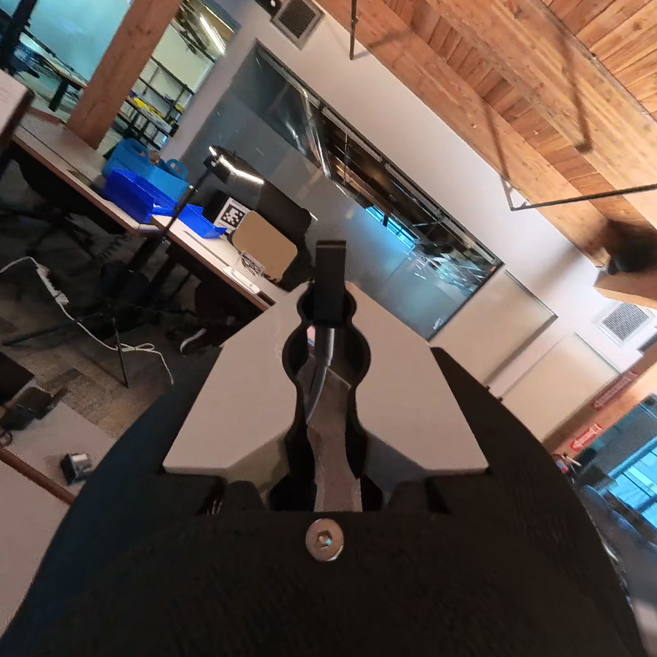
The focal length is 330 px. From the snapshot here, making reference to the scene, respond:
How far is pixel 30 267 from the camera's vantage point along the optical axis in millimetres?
2084

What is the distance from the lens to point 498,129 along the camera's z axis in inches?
131.72

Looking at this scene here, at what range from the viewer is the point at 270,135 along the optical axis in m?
3.65

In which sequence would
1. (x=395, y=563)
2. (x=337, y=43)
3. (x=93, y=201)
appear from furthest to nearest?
1. (x=337, y=43)
2. (x=93, y=201)
3. (x=395, y=563)

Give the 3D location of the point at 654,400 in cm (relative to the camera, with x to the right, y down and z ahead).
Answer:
(403.9, 87.6, 407.1)

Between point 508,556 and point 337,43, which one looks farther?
point 337,43

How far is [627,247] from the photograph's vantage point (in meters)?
3.47

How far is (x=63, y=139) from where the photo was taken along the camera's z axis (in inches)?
82.14

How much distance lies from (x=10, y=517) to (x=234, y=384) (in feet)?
2.59

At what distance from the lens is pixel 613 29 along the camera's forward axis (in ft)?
6.27

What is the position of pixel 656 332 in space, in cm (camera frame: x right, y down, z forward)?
(396.9, 3.7, 394.1)

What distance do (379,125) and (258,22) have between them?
5.296ft

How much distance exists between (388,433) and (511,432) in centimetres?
2.7

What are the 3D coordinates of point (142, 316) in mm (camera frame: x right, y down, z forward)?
(-1333, -91, 2335)

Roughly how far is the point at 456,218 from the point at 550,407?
9.185 ft

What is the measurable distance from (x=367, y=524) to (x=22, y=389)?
3.321ft

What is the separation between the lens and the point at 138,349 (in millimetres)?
2197

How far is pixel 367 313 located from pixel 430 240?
4096 millimetres

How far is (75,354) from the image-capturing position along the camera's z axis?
1829 mm

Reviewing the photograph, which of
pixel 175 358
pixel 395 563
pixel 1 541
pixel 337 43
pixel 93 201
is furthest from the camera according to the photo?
pixel 337 43

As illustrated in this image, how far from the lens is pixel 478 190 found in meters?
3.62

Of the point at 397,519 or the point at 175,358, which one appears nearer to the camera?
the point at 397,519

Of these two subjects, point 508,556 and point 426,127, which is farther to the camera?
point 426,127
